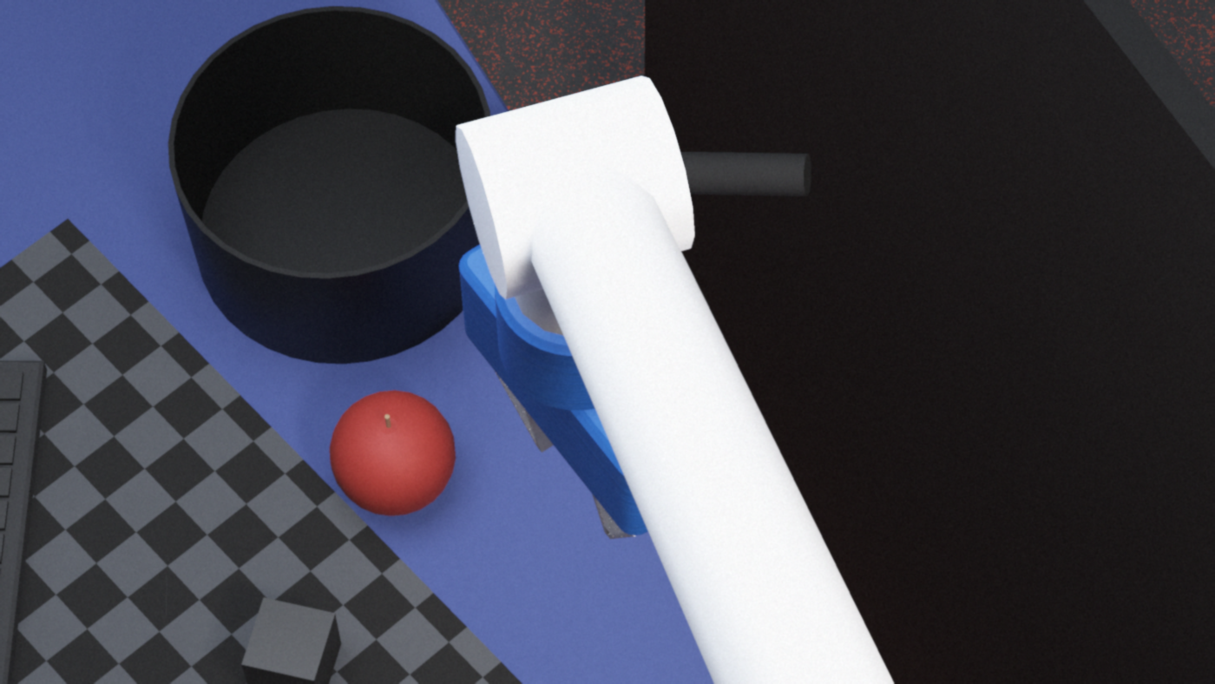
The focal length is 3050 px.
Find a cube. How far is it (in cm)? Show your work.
Location: (292, 645)
Edge pixels: (249, 639), (336, 658)
Apparent span = √((336 - 249)² + (658 - 639)²) = 89 px
Actual span ≈ 4.6 cm
Distance = focal length × actual span / apparent span = 3050 × 4.6 / 89 = 157.6 cm
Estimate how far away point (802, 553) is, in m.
0.97
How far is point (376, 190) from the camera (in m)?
1.69
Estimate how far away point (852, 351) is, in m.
2.17
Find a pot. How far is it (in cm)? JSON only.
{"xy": [352, 181], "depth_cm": 168.8}
